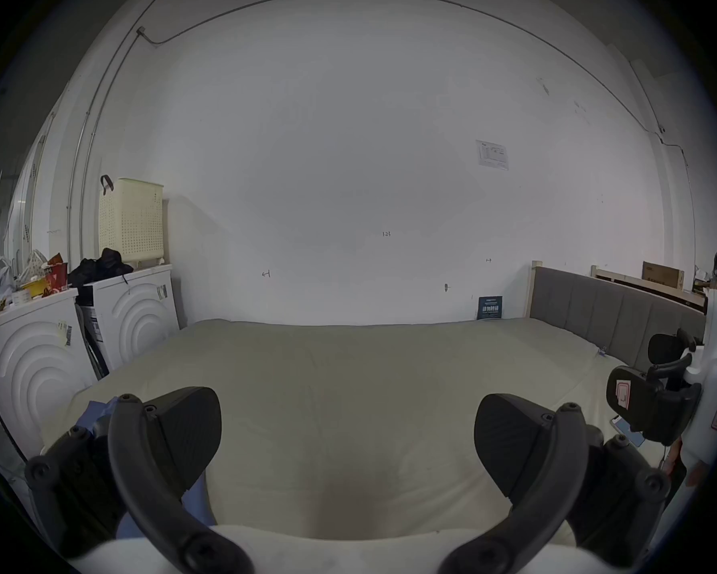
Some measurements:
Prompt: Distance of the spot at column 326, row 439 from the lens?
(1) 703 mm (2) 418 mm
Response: 2

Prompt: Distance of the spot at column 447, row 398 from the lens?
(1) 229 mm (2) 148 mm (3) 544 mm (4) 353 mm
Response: 3

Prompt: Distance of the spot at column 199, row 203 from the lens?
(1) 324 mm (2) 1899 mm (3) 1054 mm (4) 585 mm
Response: 3

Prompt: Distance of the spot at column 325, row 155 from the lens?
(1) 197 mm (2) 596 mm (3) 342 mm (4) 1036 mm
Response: 4

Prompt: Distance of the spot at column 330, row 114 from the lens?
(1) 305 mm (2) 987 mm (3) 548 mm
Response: 2

